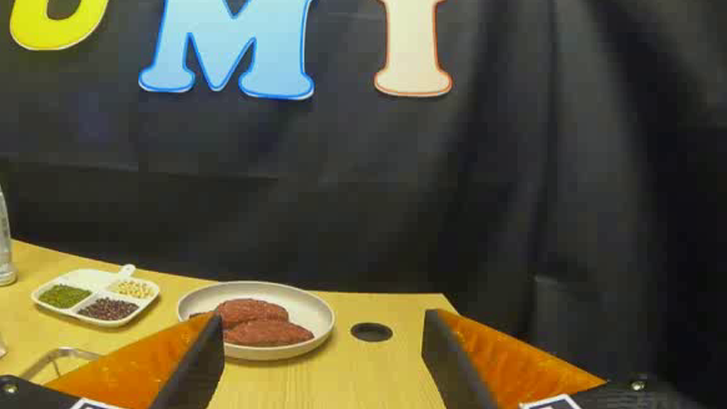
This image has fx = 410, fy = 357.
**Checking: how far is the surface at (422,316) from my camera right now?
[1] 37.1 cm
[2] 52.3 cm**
[2]

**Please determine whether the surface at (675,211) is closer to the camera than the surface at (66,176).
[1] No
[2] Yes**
[2]

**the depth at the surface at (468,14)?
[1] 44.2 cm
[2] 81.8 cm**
[2]

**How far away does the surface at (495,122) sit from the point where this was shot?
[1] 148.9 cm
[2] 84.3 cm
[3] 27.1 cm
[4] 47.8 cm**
[2]

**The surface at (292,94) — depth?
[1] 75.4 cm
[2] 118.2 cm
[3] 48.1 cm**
[1]

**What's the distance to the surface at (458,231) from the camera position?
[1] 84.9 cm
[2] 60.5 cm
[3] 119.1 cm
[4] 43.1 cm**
[1]

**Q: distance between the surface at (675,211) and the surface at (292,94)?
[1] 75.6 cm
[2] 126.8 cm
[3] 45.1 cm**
[1]

